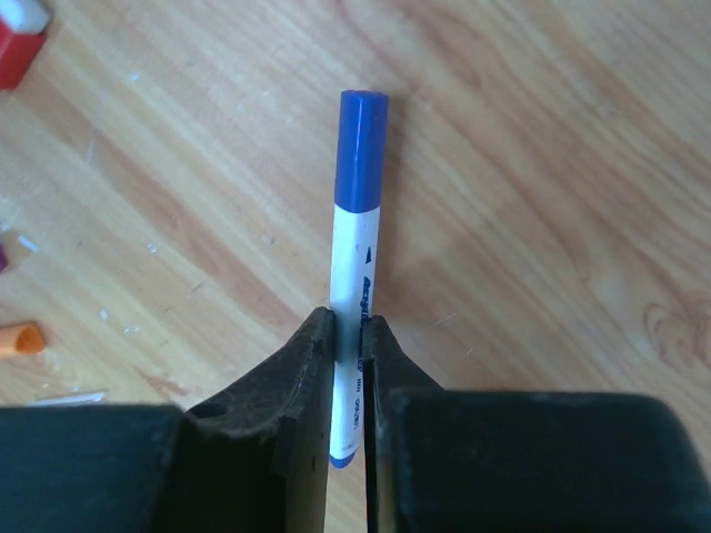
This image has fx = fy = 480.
Is the camera more than 20cm away from the table at (591,167)?
No.
Is the camera more than 32cm away from the spot at (220,265)?
No.
Is the camera more than 30cm away from the spot at (277,222)?
No.
Is the camera more than 10cm away from the spot at (217,262)?
Yes.
Is the camera more than 6cm away from the spot at (488,170)?
Yes.
Is the camera more than 6cm away from the spot at (374,168)?
Yes.
Is the spot at (1,277) more distant from the camera than 30cm?
No.
